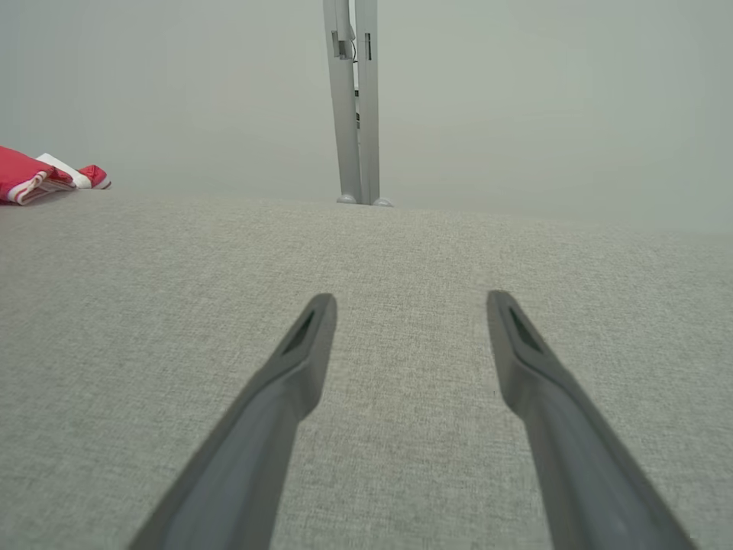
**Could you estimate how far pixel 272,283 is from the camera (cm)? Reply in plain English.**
In this image, the depth of pixel 272,283 is roughly 27 centimetres.

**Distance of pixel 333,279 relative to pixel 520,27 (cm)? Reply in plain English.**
From pixel 520,27 to pixel 333,279 it is 49 centimetres.

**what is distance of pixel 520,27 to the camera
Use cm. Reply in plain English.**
Pixel 520,27 sits 50 centimetres from the camera.

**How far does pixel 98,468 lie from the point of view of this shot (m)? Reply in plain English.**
In this image, the depth of pixel 98,468 is roughly 0.17 metres.

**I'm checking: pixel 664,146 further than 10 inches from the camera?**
yes

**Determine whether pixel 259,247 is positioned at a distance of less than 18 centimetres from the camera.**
no

